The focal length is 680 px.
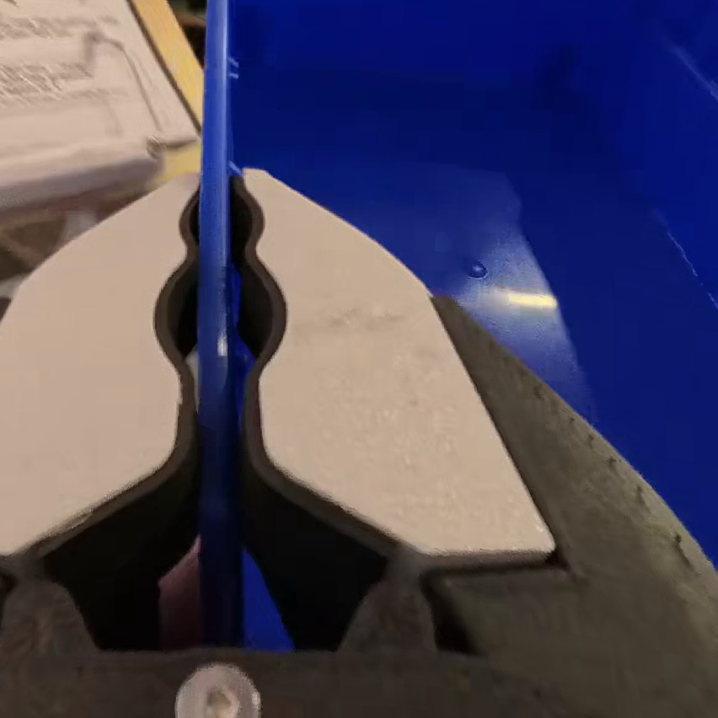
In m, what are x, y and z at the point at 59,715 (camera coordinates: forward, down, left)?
(0.050, 0.025, 0.022)

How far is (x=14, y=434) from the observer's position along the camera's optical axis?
0.231 ft

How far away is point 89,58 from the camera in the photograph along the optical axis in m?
0.336

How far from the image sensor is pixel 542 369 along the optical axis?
0.782ft

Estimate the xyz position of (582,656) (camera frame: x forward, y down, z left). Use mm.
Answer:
(66, 23, -17)

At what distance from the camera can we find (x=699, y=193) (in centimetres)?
28.6

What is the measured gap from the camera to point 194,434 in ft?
0.251

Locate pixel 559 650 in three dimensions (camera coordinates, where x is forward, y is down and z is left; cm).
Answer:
(6.6, 2.3, -1.5)

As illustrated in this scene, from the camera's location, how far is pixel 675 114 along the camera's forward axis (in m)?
0.296

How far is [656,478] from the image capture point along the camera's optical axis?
22.6cm

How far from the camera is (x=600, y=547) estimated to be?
7.4 cm

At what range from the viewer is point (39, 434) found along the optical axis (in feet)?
0.233
